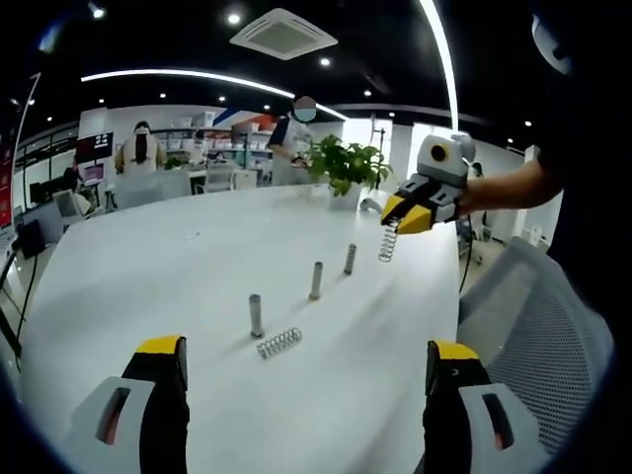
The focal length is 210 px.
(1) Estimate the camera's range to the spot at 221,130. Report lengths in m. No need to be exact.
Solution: 4.41 m
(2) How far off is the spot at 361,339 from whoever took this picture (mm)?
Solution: 232 mm
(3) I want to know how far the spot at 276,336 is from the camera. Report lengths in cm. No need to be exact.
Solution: 22 cm
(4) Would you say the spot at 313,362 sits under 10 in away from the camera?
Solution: yes
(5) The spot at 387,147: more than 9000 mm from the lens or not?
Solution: no
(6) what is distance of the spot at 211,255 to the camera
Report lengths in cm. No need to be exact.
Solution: 40 cm
